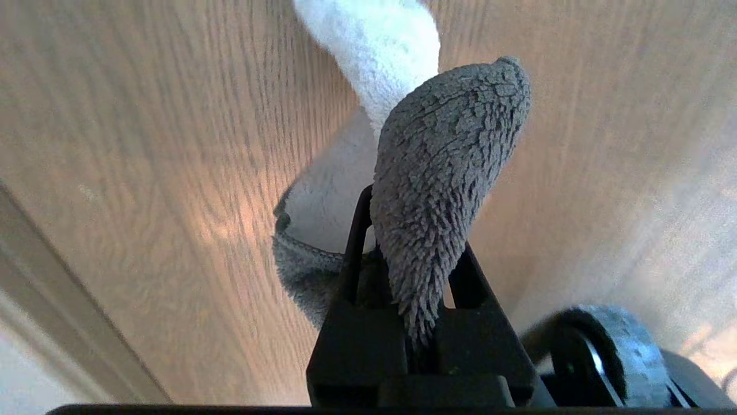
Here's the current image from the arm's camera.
distant one of pixel 344,135, pixel 706,349: pixel 706,349
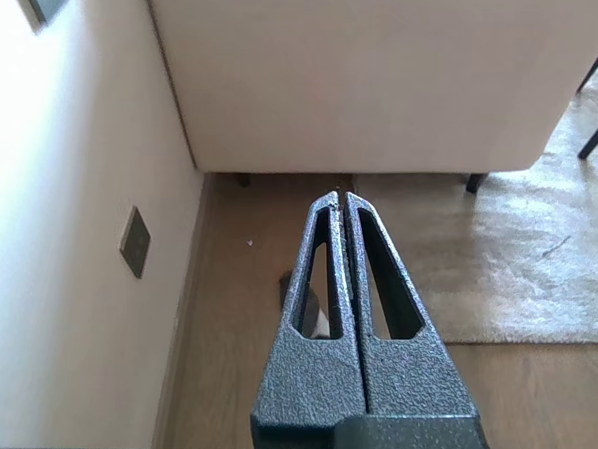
distant one of pixel 147,158, pixel 293,206: pixel 293,206
